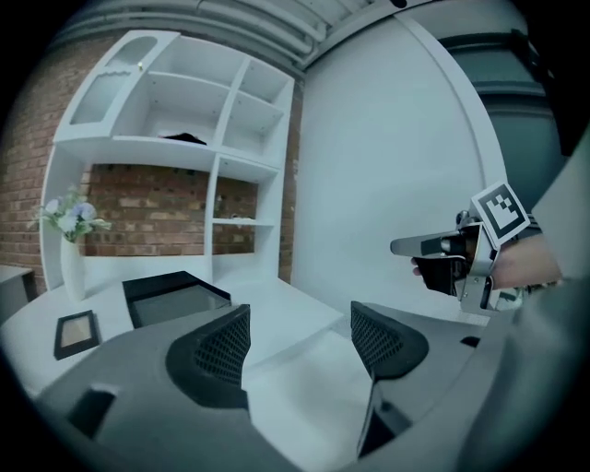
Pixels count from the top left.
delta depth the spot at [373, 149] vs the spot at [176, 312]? approx. 36.1 cm
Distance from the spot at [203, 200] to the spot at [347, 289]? approx. 88.0 cm
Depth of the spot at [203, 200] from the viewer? approx. 63.1 cm
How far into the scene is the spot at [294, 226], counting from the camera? approx. 101.5 cm
